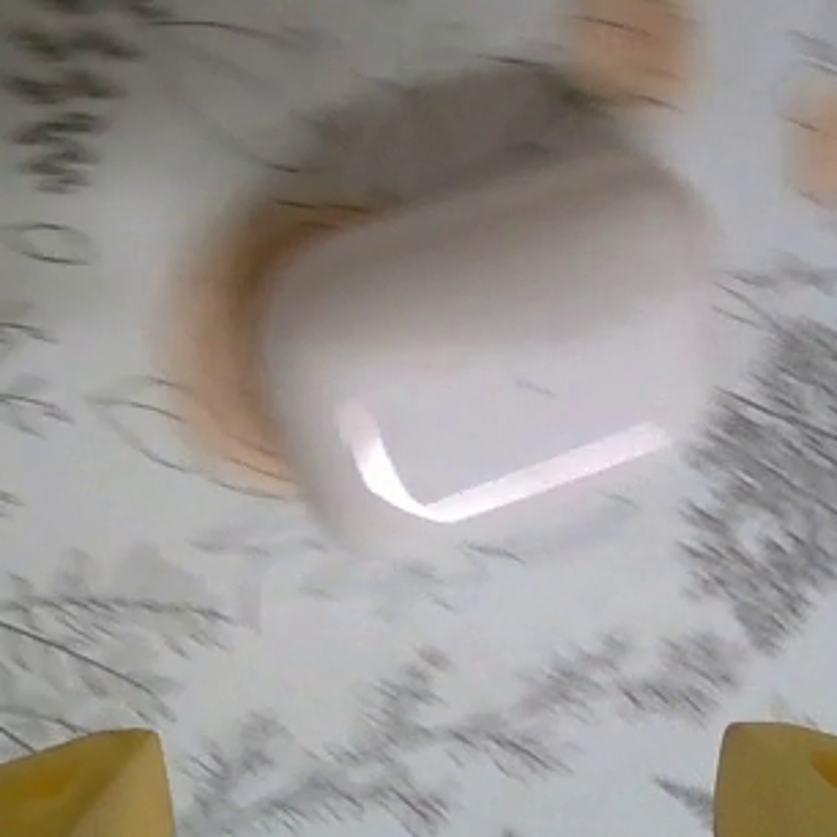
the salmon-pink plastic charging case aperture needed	55 mm.
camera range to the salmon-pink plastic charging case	127 mm.
